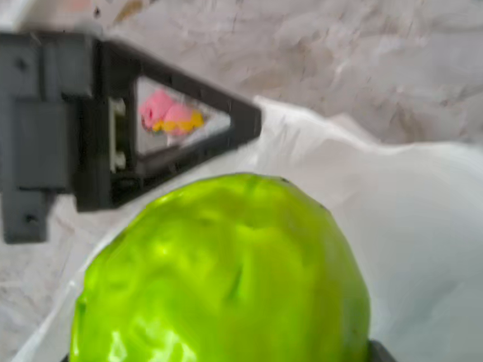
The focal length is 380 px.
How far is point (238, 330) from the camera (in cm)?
6.8
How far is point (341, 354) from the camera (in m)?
0.077
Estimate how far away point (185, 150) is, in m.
0.169
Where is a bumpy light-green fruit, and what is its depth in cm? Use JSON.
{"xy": [222, 325], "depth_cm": 6.8}
